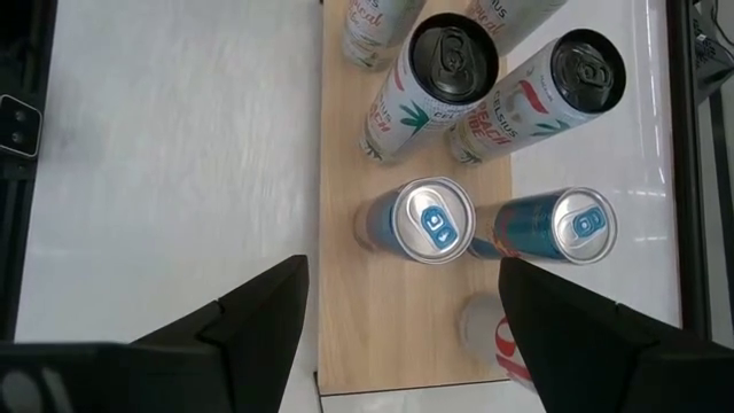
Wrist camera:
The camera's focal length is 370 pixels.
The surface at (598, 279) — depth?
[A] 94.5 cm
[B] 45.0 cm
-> B
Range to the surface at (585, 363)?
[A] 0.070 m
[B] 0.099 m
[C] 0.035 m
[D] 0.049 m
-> A
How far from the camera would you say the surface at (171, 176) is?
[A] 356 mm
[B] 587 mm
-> A
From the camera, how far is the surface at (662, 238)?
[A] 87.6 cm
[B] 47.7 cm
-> B
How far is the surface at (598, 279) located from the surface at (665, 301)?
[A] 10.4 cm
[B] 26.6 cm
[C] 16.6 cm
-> A
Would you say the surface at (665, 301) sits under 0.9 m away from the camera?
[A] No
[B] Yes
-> B
